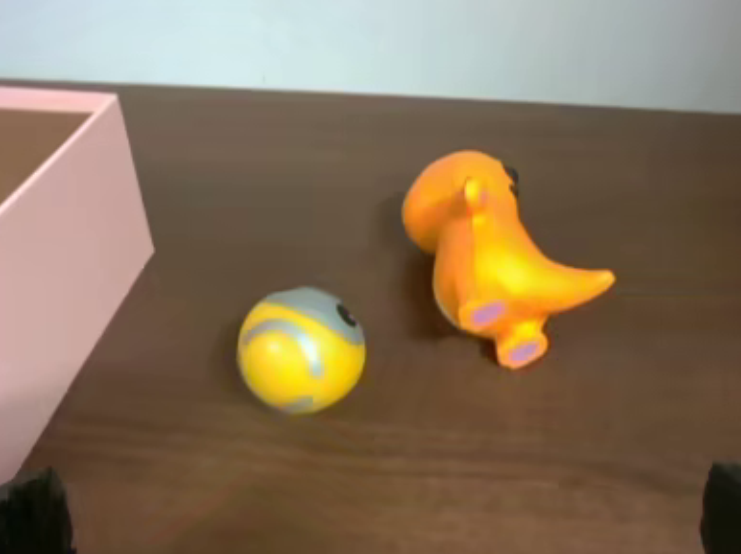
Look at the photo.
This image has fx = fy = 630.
1. If you push the orange dinosaur sideways from its right side, as seen from the camera, does it move away from the gripper or toward the gripper?
toward the gripper
2. To retreat from the orange dinosaur, should a gripper at the image's centre head left or right in the picture?
left
